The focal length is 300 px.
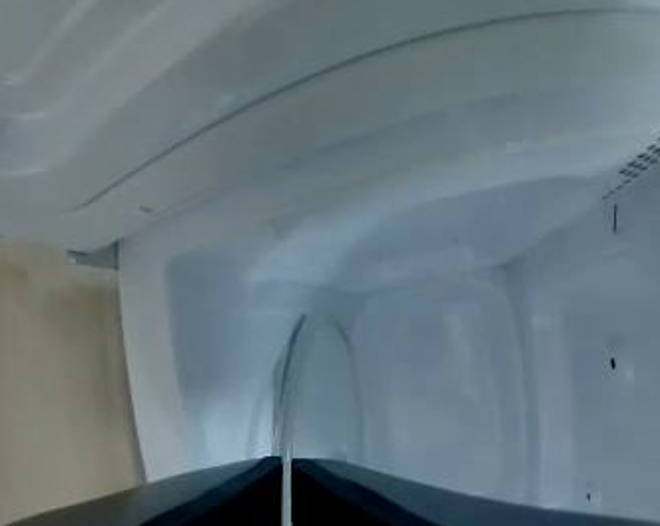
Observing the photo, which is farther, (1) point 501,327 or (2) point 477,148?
(1) point 501,327

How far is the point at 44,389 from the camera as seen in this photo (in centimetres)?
7.7

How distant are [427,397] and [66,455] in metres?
0.311

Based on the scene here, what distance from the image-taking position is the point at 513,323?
275mm

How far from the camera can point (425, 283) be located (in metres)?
0.308

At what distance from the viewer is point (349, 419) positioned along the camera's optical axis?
275mm

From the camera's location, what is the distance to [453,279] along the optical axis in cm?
30.2

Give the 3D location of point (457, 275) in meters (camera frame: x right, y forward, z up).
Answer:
(0.128, 0.297, -0.011)

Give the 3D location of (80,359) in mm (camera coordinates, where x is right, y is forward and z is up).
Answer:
(-104, 96, -38)

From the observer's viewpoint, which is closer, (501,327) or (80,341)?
(80,341)

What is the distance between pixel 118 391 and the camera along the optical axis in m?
0.108

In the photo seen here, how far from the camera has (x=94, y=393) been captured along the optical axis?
97 mm

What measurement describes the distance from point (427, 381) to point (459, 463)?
0.095 metres

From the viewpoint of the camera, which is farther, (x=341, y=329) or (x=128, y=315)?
(x=341, y=329)

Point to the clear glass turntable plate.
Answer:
(290,401)

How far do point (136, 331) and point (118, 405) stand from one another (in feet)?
0.124

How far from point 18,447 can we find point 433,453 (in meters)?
0.342

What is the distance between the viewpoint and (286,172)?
8.6 cm
